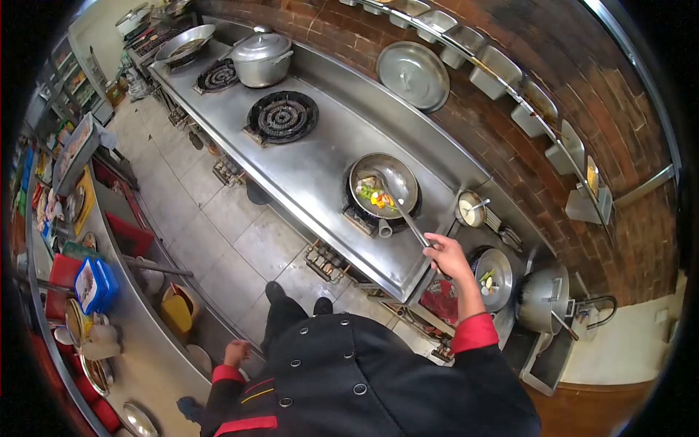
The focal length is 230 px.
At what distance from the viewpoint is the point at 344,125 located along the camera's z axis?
42.64 inches

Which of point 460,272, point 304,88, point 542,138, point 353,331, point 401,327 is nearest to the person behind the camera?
point 353,331

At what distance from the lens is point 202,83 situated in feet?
3.075

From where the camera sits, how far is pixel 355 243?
832 millimetres

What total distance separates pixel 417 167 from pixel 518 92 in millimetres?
657

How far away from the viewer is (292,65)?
109.3 centimetres

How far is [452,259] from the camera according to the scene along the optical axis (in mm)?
488

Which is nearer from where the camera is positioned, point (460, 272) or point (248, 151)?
point (460, 272)

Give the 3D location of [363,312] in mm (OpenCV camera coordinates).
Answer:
(83, 669, 1522)

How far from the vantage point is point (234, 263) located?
1373mm

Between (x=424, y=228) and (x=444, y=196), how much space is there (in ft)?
0.663

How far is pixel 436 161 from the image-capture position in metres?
1.016

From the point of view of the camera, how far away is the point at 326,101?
1.072 metres

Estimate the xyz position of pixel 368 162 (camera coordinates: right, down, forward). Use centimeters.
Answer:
(6.5, -23.0, 89.6)

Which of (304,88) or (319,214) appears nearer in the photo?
(319,214)

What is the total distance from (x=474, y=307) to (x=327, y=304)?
3.845 ft

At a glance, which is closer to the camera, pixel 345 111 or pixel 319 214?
pixel 319 214

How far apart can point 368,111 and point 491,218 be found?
0.810 m

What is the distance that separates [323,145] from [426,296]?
2.458 ft

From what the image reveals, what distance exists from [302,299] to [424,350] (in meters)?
0.990

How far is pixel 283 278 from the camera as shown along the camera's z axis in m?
1.436

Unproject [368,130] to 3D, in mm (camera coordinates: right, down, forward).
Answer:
(81, -442, 1061)

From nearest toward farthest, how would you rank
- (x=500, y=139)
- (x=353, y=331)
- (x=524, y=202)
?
(x=353, y=331)
(x=500, y=139)
(x=524, y=202)
